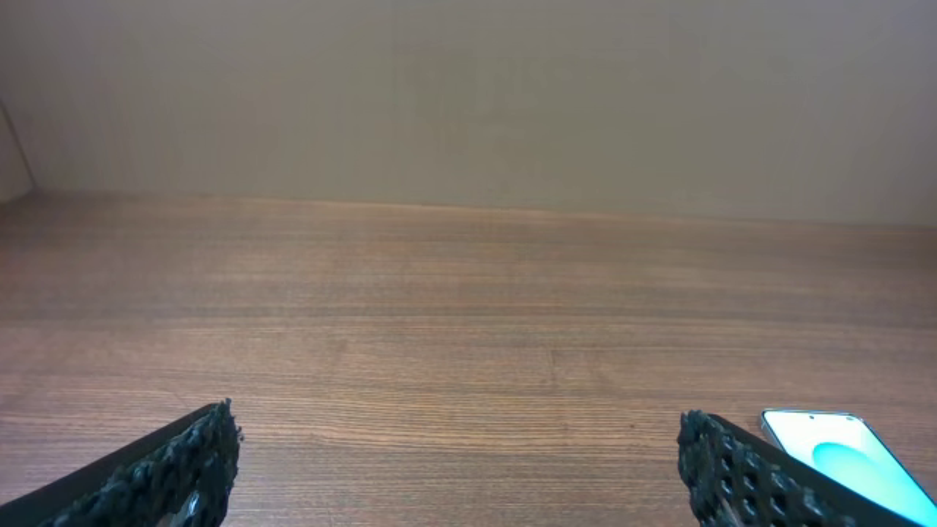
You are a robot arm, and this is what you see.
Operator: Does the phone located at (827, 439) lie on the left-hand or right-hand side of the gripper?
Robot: Right.
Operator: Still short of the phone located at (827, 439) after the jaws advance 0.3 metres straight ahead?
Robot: No.
